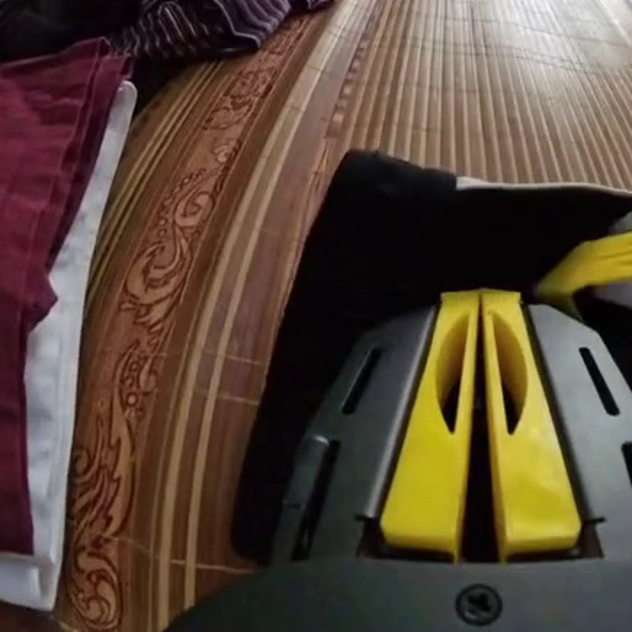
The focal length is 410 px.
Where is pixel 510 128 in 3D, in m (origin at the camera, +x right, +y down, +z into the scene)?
(0.230, -0.240, 0.444)

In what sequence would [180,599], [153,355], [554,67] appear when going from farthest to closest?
[554,67], [153,355], [180,599]

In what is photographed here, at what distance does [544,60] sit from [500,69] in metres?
0.100

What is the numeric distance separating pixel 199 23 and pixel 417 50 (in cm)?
37.6

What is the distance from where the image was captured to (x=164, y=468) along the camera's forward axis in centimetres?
31.2

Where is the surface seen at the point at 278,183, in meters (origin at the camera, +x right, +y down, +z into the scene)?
(-0.046, -0.139, 0.442)

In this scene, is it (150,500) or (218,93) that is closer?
(150,500)

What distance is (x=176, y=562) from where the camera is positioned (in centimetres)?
27.7

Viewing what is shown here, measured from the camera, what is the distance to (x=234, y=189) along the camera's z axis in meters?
0.450

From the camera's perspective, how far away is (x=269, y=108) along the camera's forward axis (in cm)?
52.3

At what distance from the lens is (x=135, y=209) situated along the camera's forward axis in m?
0.467

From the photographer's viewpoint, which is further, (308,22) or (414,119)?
(308,22)

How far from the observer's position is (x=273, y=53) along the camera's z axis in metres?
0.611

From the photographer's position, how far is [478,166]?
1.377 feet

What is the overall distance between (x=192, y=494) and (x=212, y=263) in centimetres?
20.5

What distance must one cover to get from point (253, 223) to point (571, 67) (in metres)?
0.570

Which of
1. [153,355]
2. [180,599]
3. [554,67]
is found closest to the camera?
[180,599]

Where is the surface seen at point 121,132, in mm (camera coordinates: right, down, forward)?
(-239, -198, 444)

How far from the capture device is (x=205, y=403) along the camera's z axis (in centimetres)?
33.1

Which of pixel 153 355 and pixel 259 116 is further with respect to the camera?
pixel 259 116

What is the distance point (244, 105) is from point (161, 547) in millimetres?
512

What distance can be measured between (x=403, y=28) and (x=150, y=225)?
1.760 feet

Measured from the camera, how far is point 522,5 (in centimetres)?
65.1
